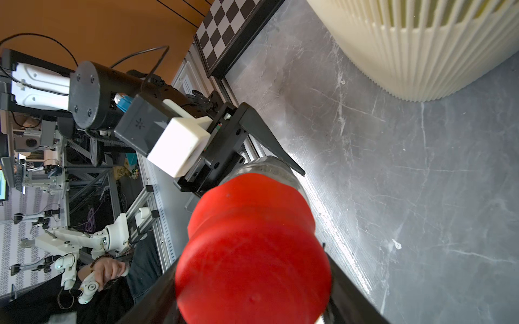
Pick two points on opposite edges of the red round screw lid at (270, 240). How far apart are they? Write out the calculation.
Physical span ≈ 4.6 cm
Endpoints: (189, 240), (317, 240)
Span in pixels = 317 - 189 = 128 px
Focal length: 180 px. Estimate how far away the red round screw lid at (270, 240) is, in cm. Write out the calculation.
Depth = focal length * physical span / span in pixels = 180 * 4.6 / 128 = 6.5 cm
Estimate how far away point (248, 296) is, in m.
0.062
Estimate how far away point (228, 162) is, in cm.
20.9
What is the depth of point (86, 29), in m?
0.464
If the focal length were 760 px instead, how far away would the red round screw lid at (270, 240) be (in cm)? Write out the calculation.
Depth = focal length * physical span / span in pixels = 760 * 4.6 / 128 = 27.3 cm
